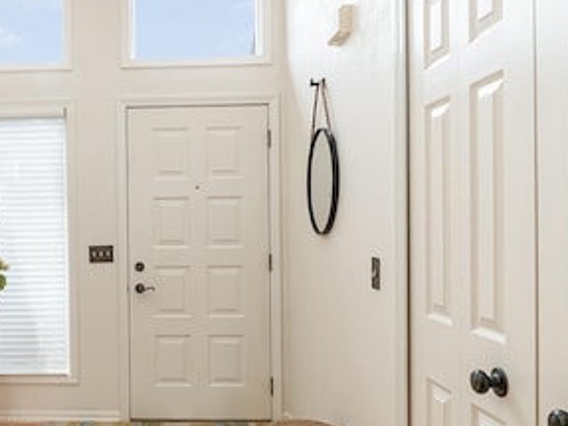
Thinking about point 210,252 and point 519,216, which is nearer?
point 519,216

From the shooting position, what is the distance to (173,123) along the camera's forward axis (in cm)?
362

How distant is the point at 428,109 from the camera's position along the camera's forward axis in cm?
185

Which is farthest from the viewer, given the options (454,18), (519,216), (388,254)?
(388,254)

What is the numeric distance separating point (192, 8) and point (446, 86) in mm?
2469

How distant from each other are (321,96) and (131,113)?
1309mm

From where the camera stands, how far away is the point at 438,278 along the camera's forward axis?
1.80 metres

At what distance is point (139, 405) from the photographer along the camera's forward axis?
11.7 feet

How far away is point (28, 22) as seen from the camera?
138 inches

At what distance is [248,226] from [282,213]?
0.23 metres

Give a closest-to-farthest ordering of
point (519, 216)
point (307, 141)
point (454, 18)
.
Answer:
point (519, 216) < point (454, 18) < point (307, 141)

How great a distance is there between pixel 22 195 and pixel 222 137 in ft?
4.48

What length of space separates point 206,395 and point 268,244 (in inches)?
41.4

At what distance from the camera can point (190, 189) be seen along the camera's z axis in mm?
3654

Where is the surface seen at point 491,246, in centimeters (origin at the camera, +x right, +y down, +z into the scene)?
(47, 8, 152)

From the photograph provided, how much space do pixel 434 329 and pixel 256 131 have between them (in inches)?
86.2

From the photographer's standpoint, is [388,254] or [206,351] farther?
[206,351]

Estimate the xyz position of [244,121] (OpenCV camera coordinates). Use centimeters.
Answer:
(-28, -59, 372)

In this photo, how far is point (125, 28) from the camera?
140 inches

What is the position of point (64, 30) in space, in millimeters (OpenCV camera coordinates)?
(-1423, -1187, 3480)

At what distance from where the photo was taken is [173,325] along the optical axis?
3623 millimetres

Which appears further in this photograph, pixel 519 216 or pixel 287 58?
pixel 287 58

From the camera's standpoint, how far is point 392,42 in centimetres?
203
